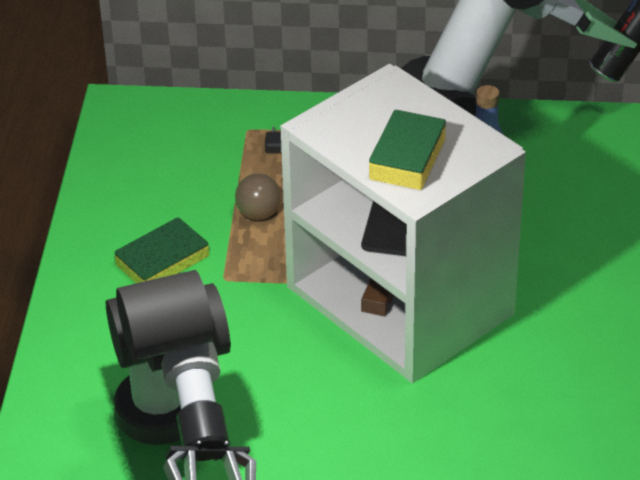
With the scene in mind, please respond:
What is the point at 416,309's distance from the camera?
8.296 feet

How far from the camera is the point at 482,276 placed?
8.530ft

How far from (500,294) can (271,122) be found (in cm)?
54.8

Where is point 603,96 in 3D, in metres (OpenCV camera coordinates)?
(0.469, -0.237, 3.279)

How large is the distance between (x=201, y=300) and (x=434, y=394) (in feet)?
1.43

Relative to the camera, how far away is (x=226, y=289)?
2.76m

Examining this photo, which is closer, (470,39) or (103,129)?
(470,39)

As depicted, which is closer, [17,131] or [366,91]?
[366,91]

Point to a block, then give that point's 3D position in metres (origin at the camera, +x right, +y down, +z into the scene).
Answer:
(376, 299), at (0.076, 0.080, 2.678)

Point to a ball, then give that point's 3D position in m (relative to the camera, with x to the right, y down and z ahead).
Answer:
(257, 196), at (-0.089, -0.062, 2.815)

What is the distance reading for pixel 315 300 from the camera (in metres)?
2.71

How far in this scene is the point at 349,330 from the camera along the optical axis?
2681mm

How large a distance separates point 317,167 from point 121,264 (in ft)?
1.10

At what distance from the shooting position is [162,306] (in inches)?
90.39

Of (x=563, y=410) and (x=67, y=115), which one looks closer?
(x=563, y=410)

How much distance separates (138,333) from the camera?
228.8 cm

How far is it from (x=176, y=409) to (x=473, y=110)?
2.072 ft

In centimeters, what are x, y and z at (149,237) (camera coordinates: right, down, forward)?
(-24.1, -0.4, 279.9)

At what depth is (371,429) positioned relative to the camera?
8.394 ft
